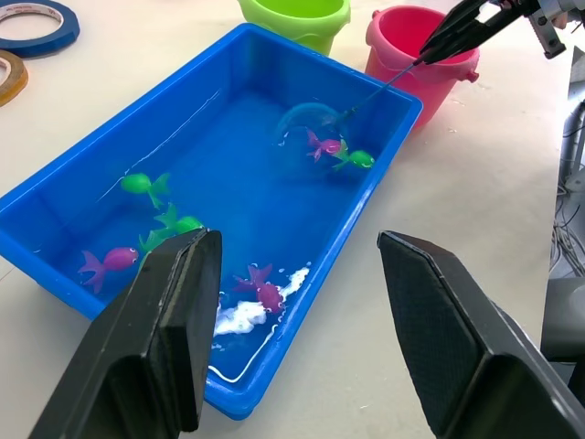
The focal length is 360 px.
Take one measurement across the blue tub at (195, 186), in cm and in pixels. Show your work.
Actual size ≈ 18.0 cm
Edge pixels: (95, 130), (332, 263)
Size in the image = √((332 − 95)² + (263 − 130)²) = 272 px
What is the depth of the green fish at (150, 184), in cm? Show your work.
Actual size ≈ 3.1 cm
Edge pixels: (132, 173), (167, 194)
Size in the image = √((167 − 132)² + (194 − 173)²) = 41 px
Distance = focal length × actual size / size in the image = 360 × 3.1 / 41 = 27.2 cm
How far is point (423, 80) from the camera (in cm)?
33.6
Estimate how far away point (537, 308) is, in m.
0.31
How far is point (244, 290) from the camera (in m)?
0.25
